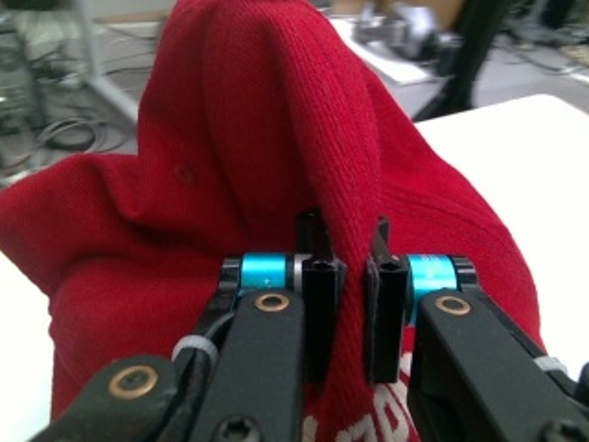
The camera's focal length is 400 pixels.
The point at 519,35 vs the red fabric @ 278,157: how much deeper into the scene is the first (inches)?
roughly 127.2 inches

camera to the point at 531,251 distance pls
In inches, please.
roughly 14.8 inches

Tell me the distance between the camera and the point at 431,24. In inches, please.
roughly 89.1 inches

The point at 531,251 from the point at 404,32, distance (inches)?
roughly 90.5 inches

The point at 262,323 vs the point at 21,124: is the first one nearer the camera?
yes

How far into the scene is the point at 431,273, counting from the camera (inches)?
roughly 3.3 inches

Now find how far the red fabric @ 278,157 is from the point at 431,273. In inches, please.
roughly 2.1 inches

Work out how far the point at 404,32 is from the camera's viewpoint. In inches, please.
roughly 91.7 inches

